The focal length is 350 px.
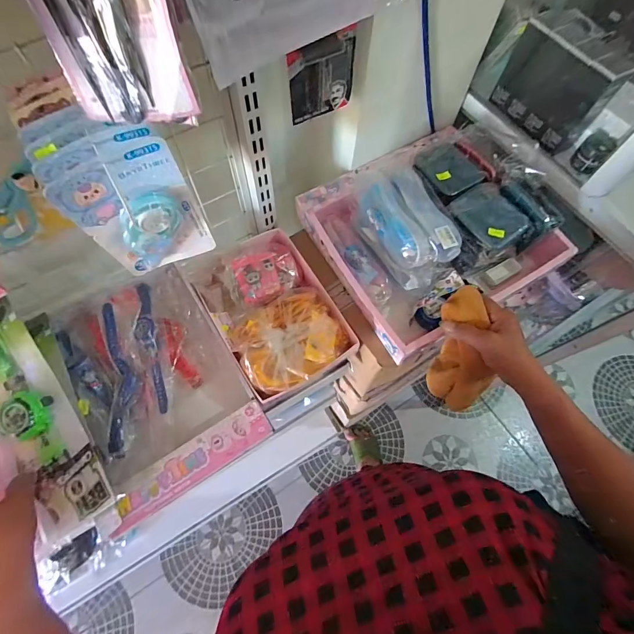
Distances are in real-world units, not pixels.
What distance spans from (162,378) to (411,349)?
351 millimetres

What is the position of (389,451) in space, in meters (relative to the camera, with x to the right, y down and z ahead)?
(0.251, 0.466, 1.221)

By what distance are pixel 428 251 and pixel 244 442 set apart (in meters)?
0.360

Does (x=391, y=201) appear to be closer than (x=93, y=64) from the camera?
No

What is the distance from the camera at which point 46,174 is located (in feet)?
0.872

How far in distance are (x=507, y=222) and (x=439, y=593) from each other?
18.86 inches

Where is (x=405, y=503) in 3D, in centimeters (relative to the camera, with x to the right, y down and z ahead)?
(6.4, 13.5, 25.4)

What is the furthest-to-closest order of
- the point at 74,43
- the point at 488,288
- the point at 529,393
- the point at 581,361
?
the point at 581,361 → the point at 488,288 → the point at 529,393 → the point at 74,43

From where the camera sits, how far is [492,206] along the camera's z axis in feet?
1.709

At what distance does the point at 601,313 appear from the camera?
82.7 cm

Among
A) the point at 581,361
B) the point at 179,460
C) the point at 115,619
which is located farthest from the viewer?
the point at 581,361

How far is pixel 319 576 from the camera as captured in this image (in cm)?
23.3

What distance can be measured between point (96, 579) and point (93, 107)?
1228 millimetres

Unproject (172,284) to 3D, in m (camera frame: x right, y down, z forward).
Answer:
(-0.229, -0.052, 0.559)

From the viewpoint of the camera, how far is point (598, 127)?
0.527m

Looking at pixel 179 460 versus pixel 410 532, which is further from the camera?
pixel 179 460

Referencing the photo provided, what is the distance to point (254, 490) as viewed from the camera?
1.155 meters

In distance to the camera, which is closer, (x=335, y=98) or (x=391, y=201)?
(x=335, y=98)

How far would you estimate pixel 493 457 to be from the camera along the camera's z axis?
3.963 ft

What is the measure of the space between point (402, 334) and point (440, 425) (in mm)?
840

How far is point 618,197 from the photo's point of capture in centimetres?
93.1

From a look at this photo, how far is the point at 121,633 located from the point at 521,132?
155.3cm

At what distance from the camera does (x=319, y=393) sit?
0.761 m
